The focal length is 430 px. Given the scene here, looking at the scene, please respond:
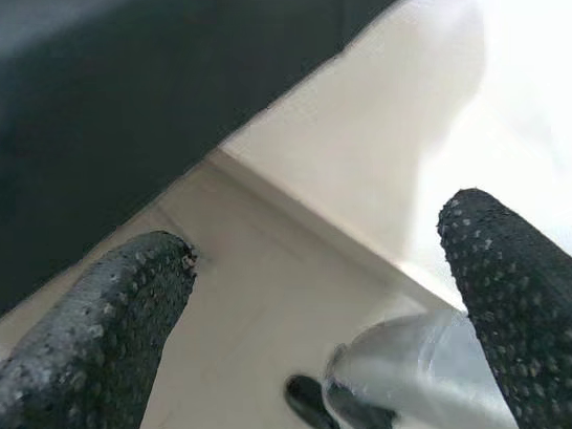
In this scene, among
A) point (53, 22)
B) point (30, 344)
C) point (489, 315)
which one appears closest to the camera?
point (30, 344)

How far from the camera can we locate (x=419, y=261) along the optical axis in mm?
881

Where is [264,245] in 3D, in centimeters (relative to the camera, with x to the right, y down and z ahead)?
(-4.8, 6.8, 92.9)

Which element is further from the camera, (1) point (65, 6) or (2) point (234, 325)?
(2) point (234, 325)

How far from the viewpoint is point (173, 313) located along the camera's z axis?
9.2 cm

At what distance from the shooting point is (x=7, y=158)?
0.174 metres

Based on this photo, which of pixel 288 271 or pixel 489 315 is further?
pixel 288 271

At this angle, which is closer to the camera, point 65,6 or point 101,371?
point 101,371

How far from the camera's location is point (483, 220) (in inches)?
3.47

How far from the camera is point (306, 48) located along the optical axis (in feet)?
1.017

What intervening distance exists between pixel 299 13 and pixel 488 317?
0.259m

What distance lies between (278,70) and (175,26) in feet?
0.304

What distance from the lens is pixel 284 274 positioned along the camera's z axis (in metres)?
0.902

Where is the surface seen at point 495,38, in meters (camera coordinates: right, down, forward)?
(0.242, -0.204, 0.486)

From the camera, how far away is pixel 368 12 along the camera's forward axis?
361mm

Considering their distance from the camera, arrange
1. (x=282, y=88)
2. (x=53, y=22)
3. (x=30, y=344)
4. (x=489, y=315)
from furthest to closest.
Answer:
(x=282, y=88) > (x=53, y=22) > (x=489, y=315) > (x=30, y=344)

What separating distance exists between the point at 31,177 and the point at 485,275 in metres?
0.182

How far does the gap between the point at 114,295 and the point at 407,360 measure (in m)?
0.348

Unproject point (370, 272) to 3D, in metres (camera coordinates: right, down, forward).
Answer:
(0.182, 0.125, 0.929)

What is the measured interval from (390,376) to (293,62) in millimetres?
284

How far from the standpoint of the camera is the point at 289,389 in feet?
2.641

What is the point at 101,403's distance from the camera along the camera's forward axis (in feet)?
0.206
